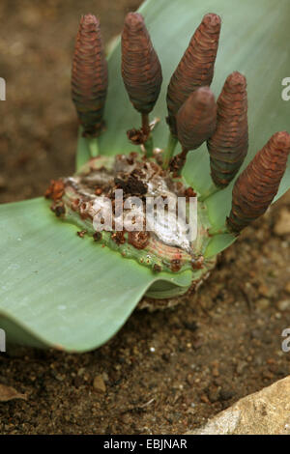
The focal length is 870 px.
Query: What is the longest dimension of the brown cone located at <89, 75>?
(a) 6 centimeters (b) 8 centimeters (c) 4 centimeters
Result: (a)
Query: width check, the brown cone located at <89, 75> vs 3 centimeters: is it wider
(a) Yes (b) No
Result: (b)
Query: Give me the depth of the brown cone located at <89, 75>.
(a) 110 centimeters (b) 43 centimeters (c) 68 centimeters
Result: (b)
